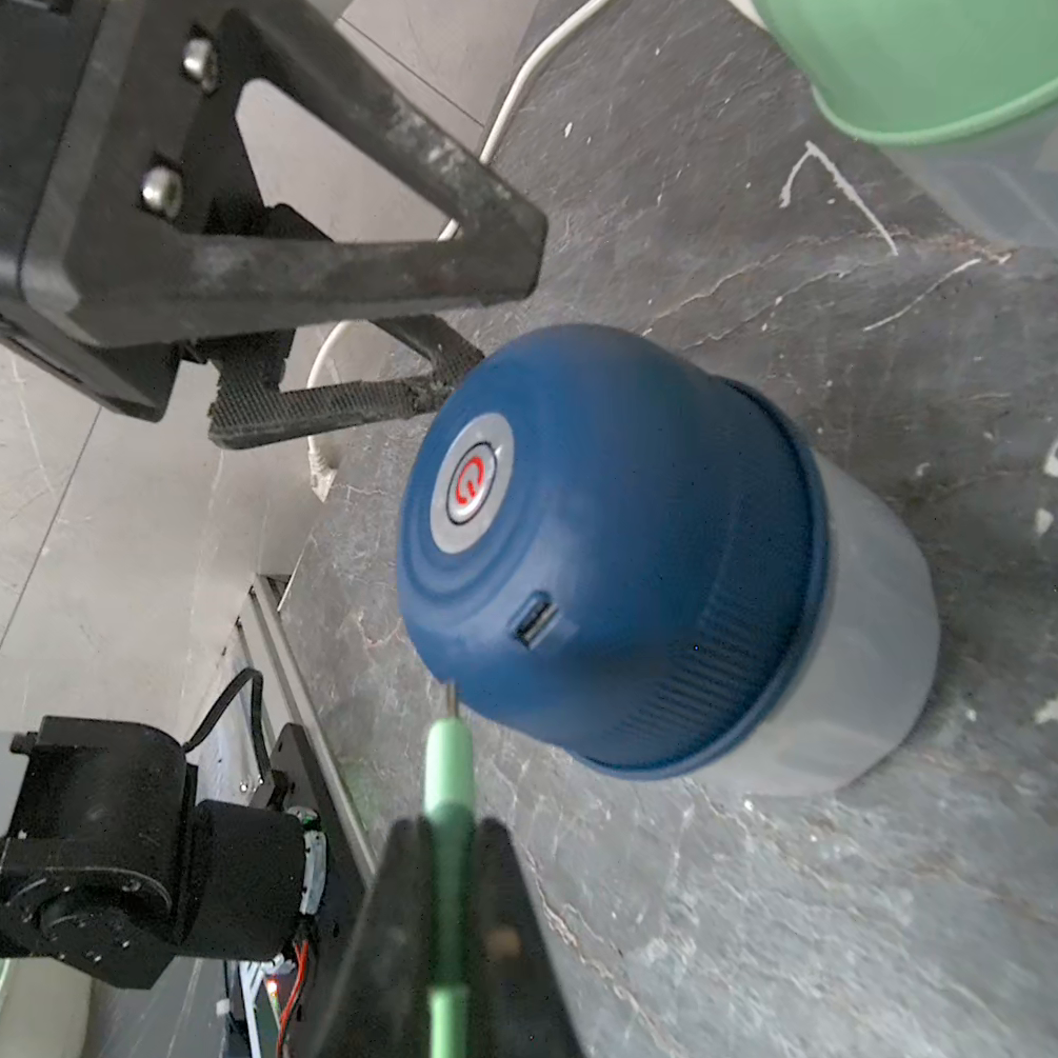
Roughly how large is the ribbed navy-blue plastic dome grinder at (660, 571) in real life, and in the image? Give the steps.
Actual size ≈ 8.8 cm
Edges: (417, 461), (809, 640)
Size in the image = √((809 − 417)² + (640 − 461)²) = 431 px
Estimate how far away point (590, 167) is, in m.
0.396
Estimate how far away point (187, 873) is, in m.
0.317
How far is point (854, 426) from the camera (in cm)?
20.7
